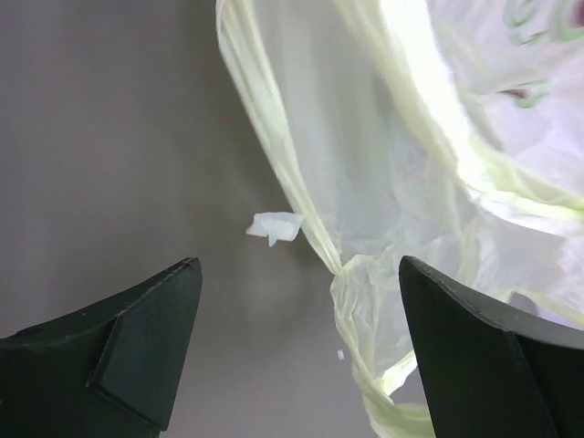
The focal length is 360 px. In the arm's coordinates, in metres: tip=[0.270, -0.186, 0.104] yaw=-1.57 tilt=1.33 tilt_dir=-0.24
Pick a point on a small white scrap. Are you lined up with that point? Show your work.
Small white scrap: pixel (274, 226)
Where the gripper would land if lowered straight down: (193, 291)
Error right in the picture ≈ 0.054 m
Error up in the picture ≈ 0.053 m
Picture right, in the arm's axes = (cos(yaw), sin(yaw)) = (cos(-1.57), sin(-1.57)) = (0.001, -1.000)
Picture up, in the arm's axes = (-sin(yaw), cos(yaw)) = (1.000, 0.001)
Move = error right × picture right + error up × picture up = 0.054 × (0.001, -1.000) + 0.053 × (1.000, 0.001) = (0.053, -0.054) m
Target = tip + move = (0.270, -0.186) + (0.053, -0.054) = (0.323, -0.240) m
Distance to move = √(0.053² + (-0.054)²) = 0.076 m
Lined up (within 0.02 m)? 0.076 ≥ 0.02, so no
